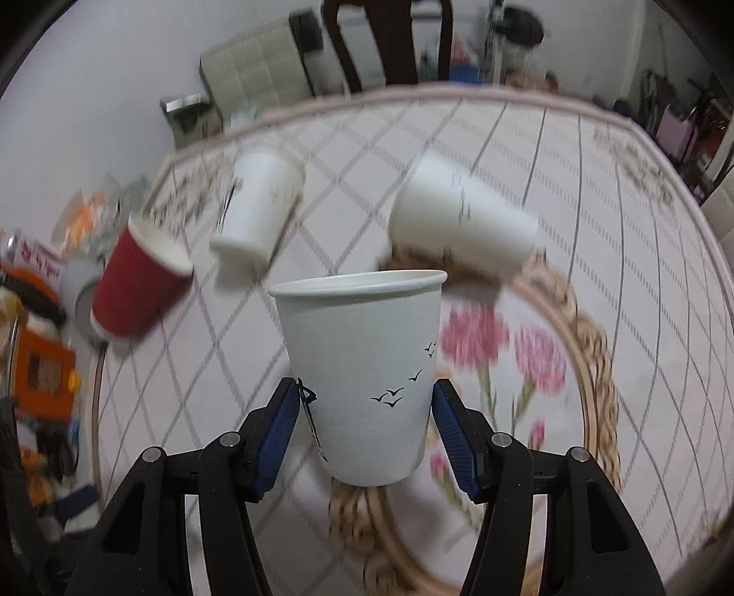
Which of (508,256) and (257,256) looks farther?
(257,256)

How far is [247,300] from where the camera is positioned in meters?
0.219

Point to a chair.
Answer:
(385, 41)

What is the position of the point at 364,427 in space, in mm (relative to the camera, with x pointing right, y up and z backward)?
(0, -42, -94)

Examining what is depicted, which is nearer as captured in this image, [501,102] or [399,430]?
[399,430]

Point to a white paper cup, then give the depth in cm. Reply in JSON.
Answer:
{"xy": [362, 366], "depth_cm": 8.5}

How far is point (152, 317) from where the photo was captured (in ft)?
0.769

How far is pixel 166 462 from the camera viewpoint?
5.9 cm

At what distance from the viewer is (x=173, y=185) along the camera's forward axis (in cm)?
33.1

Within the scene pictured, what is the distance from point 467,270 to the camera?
197 millimetres

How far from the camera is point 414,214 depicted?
161mm

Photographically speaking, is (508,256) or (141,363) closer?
(508,256)

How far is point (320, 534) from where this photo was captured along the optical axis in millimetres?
141

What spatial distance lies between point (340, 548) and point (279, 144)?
1.369 feet

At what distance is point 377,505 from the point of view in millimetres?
146

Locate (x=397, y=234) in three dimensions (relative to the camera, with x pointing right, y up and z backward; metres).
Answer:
(0.021, 0.050, -0.179)

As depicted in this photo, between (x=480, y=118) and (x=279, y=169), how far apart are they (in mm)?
262

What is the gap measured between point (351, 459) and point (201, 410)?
5.99 inches

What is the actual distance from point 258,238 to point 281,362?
0.307 feet
